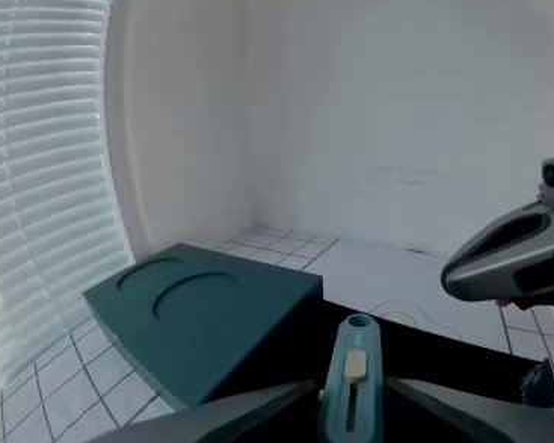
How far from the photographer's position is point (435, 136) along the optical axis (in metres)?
0.312

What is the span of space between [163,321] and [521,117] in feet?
1.691

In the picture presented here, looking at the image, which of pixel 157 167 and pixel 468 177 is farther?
pixel 157 167

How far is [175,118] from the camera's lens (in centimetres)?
40.8

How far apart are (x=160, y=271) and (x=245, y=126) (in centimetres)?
39.2

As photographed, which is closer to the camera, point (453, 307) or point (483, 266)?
point (483, 266)

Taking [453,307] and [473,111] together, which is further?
[473,111]

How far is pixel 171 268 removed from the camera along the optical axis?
25.9cm

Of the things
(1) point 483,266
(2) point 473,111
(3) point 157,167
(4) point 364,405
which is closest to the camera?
(4) point 364,405

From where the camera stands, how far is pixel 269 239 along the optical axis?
0.494 meters

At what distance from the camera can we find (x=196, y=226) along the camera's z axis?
0.459 m

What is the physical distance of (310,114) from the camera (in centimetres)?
44.3

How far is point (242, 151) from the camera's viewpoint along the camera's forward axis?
0.540 m

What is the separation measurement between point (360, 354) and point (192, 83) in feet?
1.651

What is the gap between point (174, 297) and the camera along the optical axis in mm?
200

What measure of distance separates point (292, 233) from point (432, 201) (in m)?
0.298

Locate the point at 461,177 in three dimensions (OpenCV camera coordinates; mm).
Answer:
(288, -88, 297)

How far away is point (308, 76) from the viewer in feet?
1.399

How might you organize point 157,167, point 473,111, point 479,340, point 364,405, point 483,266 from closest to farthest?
point 364,405 → point 483,266 → point 479,340 → point 473,111 → point 157,167

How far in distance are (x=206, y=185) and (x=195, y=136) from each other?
93mm

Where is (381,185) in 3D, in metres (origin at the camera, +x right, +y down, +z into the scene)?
(0.183, -0.072, 0.387)

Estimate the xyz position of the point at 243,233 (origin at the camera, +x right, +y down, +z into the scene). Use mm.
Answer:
(-78, 27, 550)

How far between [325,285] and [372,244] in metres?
0.167
